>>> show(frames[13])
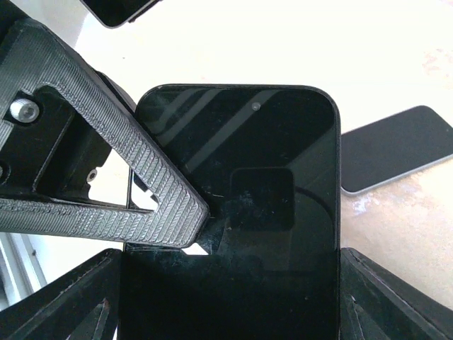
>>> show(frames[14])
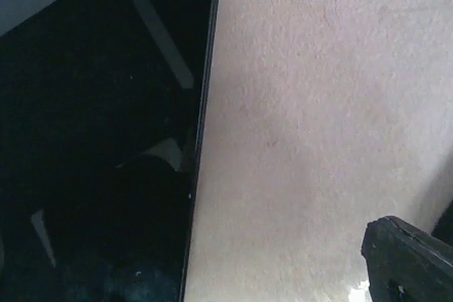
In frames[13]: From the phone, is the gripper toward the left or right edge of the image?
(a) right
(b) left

(b) left

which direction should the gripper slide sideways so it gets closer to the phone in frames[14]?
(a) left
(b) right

(a) left

